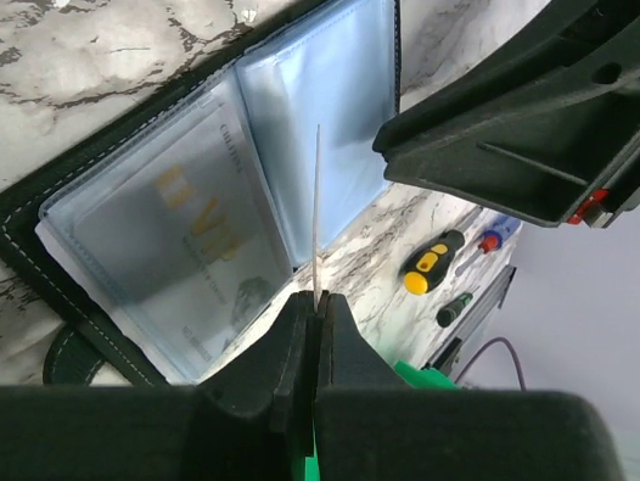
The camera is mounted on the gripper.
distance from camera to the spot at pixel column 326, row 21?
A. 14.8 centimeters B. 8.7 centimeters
A
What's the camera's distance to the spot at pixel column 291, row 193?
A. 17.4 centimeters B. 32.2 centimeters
A
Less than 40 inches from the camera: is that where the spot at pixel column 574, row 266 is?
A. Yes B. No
A
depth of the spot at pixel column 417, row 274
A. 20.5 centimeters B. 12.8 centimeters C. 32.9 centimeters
C
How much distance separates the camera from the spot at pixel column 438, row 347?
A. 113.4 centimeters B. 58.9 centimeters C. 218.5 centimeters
B
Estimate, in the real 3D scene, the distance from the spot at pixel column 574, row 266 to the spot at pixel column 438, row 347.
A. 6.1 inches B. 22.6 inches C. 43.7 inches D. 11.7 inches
D
